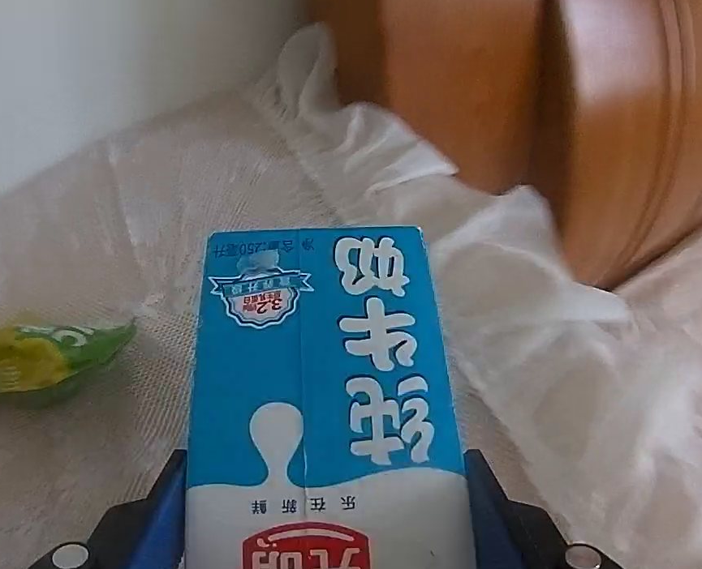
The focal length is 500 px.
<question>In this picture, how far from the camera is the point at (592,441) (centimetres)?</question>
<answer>16.9 cm</answer>
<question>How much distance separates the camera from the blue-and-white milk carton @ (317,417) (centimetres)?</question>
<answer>9.8 cm</answer>
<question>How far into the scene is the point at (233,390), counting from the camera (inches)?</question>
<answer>4.0 in</answer>
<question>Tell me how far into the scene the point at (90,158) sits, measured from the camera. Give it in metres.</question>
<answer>0.310 m</answer>
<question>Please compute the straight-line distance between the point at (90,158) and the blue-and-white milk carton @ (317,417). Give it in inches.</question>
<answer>11.8 in</answer>
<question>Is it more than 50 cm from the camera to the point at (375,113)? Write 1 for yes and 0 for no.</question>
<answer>0</answer>
